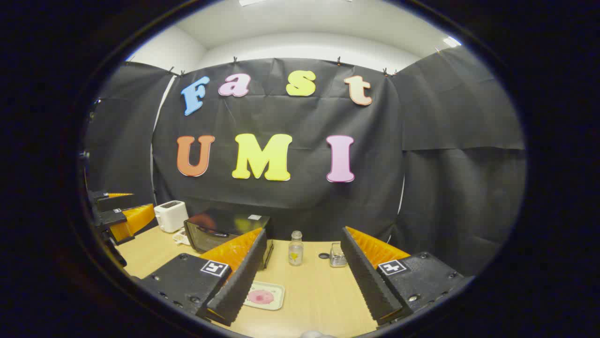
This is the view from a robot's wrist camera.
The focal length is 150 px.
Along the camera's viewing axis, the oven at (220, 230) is 45.7 centimetres out.
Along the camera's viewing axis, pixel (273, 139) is 85.4 centimetres out.
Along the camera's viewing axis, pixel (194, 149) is 80.8 centimetres out.
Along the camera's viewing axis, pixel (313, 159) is 85.5 centimetres out.
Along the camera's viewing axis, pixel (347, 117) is 87.0 centimetres out.
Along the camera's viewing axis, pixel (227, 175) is 83.2 centimetres out.
